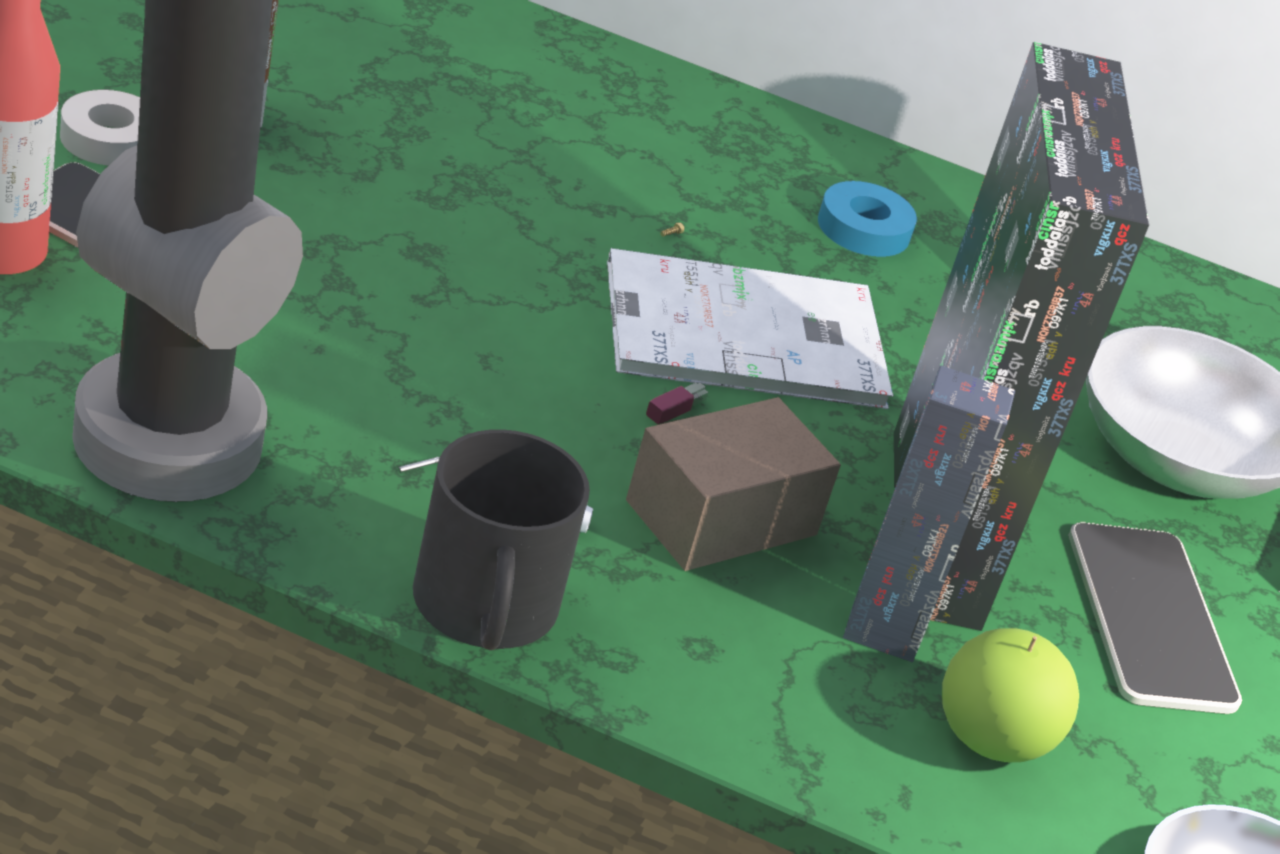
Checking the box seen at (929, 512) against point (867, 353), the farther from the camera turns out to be point (867, 353).
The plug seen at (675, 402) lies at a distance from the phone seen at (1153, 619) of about 33 cm.
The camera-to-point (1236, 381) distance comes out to 166 cm.
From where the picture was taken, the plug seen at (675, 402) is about 153 cm away.
